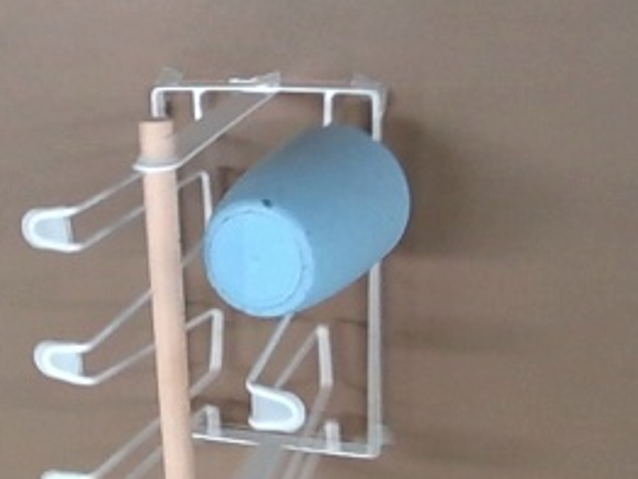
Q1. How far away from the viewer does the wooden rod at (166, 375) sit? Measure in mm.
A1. 414

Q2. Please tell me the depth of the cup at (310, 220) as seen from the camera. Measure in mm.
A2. 397

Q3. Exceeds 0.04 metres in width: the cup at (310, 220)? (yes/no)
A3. Yes.

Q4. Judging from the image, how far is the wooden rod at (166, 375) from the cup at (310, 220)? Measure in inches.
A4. 3.7

